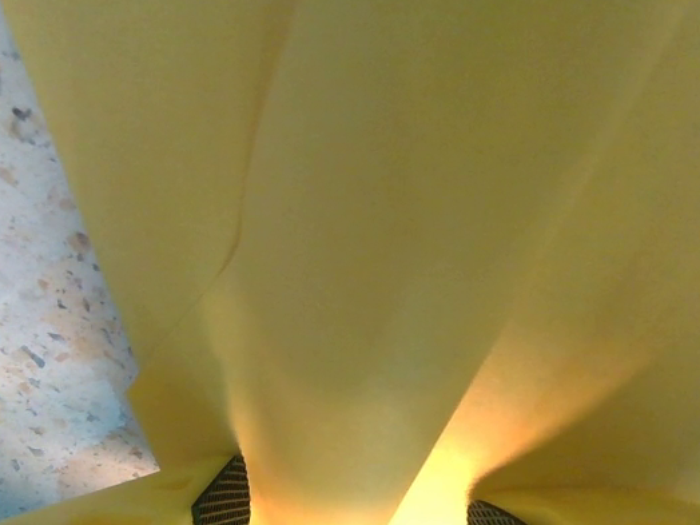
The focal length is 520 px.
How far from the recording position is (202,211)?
0.066 metres

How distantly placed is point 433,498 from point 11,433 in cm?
7.0

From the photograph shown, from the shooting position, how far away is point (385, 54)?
2.16 inches

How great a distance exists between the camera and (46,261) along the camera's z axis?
70mm

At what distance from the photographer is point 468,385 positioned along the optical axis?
0.071 m

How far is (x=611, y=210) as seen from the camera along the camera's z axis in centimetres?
6.0

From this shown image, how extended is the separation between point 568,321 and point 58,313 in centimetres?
6.9

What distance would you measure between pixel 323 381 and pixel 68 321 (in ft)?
0.121

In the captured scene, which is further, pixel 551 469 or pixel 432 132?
pixel 551 469

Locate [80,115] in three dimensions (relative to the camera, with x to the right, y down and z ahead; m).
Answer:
(-0.031, -0.017, 0.062)

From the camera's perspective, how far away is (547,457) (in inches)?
2.94

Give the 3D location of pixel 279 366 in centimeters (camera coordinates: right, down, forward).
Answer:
(-1.0, 1.5, 7.4)

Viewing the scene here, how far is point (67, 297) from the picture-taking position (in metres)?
0.072

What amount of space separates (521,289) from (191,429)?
56 mm

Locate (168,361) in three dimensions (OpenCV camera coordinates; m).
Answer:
(-0.027, 0.015, 0.077)

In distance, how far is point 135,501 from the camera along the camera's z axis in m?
0.071

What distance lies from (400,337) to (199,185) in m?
0.032

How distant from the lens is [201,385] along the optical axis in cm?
7.9

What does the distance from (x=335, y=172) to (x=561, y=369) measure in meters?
0.040
